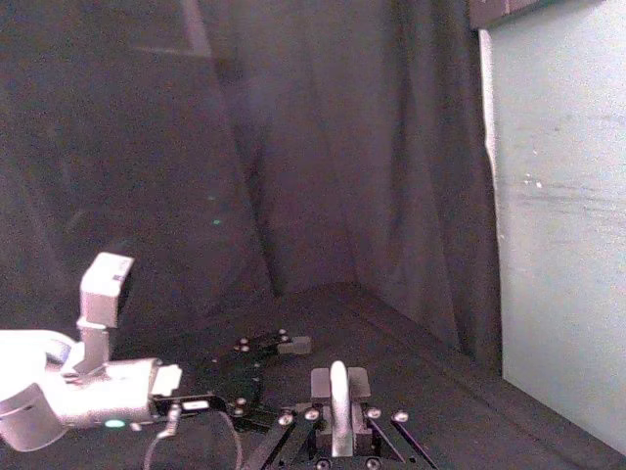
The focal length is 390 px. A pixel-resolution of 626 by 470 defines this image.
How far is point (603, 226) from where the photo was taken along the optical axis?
0.612 metres

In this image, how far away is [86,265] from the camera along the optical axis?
0.723 meters

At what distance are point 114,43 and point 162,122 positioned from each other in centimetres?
14.7

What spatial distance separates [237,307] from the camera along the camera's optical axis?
2.715ft

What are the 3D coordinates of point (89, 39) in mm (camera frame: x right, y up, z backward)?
(-376, 330, -642)

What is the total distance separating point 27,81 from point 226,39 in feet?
1.107

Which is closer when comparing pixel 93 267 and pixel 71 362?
pixel 93 267

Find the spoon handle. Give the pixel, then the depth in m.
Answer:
(337,394), 0.146 m

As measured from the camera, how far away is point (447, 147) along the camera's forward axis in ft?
2.538

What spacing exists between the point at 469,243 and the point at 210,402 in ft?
2.068

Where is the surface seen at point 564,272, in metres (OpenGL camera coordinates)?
(0.457, -0.067, -0.692)

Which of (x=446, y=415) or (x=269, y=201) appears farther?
(x=269, y=201)

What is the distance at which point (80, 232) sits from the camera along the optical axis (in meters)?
0.705

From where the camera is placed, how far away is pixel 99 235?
0.714 m

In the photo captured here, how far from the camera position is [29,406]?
1.088ft

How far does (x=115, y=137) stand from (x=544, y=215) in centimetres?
79.2

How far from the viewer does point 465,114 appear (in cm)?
74.5

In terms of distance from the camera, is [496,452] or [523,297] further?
[523,297]
